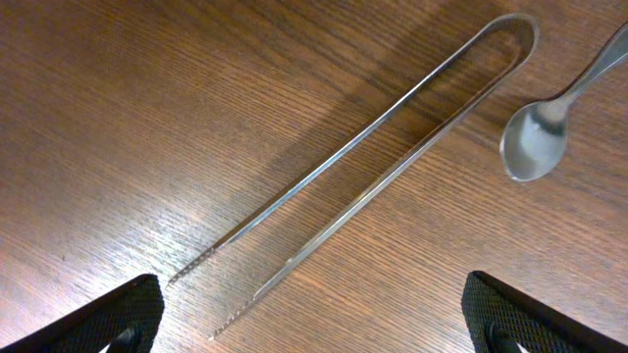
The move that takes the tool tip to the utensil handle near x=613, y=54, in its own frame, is 128 mm to the right, 60 mm up and 74 mm forward.
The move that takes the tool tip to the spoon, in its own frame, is 102 mm to the right, 21 mm up and 68 mm forward.
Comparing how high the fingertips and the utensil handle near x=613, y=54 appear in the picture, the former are lower.
